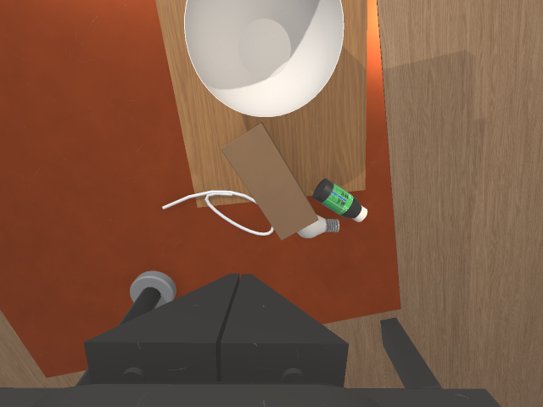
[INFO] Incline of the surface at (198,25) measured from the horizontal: 62 degrees
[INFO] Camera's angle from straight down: 18 degrees
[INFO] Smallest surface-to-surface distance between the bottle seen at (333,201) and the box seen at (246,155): 0.9 centimeters
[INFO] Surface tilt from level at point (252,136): 0 degrees
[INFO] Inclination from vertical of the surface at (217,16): 44 degrees
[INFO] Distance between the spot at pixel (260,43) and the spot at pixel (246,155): 19.5 centimeters
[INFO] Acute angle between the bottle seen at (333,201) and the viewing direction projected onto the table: 53 degrees
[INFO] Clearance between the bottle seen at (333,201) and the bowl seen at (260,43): 14.1 centimeters
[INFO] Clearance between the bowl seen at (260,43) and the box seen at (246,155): 0.7 centimeters
